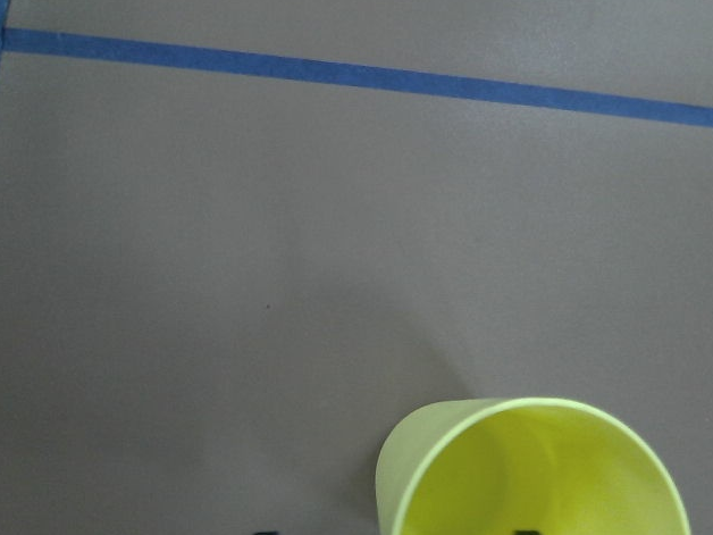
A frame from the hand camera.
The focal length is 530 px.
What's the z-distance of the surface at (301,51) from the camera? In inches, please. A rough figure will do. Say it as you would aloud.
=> Eight inches.
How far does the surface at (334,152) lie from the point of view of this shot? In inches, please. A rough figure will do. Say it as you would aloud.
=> Eight inches.
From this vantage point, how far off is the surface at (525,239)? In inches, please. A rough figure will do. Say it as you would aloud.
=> Eight inches.
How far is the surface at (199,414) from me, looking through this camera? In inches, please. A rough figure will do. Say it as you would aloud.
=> Seven inches.
